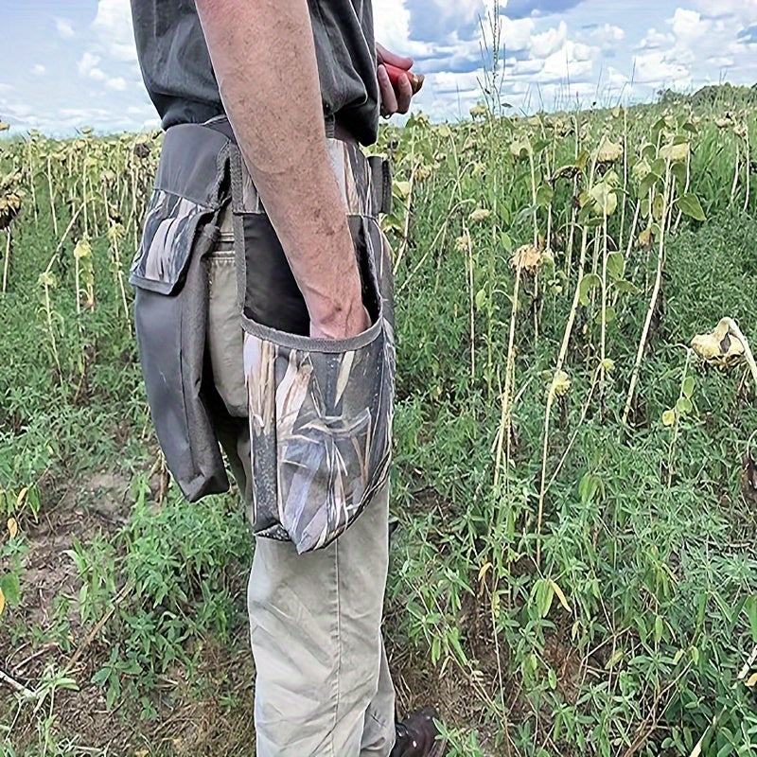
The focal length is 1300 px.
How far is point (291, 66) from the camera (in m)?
2.301
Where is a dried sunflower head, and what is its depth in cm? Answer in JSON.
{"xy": [719, 346], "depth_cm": 275.6}
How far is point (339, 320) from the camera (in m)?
2.551
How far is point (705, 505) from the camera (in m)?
3.630
